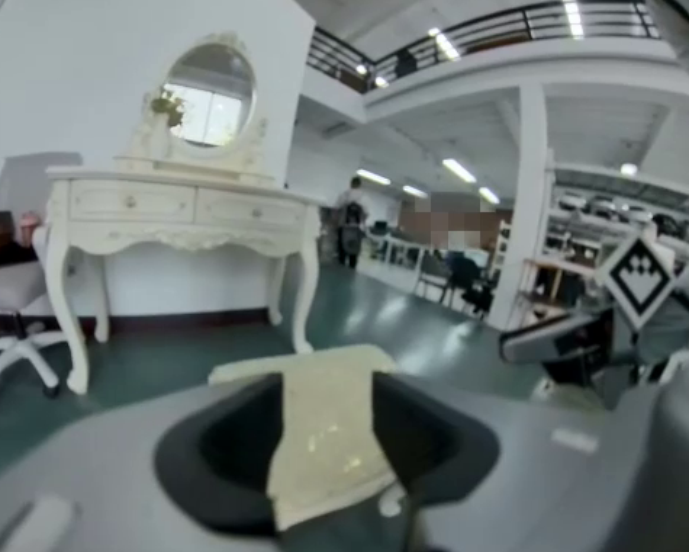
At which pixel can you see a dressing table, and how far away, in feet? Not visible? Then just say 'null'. (183, 207), 1.8 ft
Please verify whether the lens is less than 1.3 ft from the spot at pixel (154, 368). no
